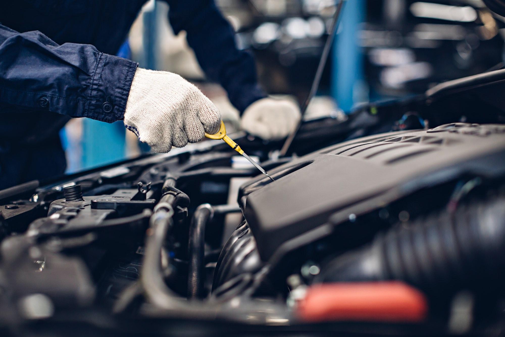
1. Could you tell me whether the white knit glove at [168, 111] would fit into a gap 200 mm wide? Answer yes or no.
Yes.
2. To grasp the metal dipstick blade at [257, 165], what opening width is needed? Roughly is fine.
Just about 5 mm.
3. What's the spatial distance between the jacket sleeve cuff at [110, 88] and the white knit glove at [168, 111]? Roughly is fine.
I'd say 77 mm.
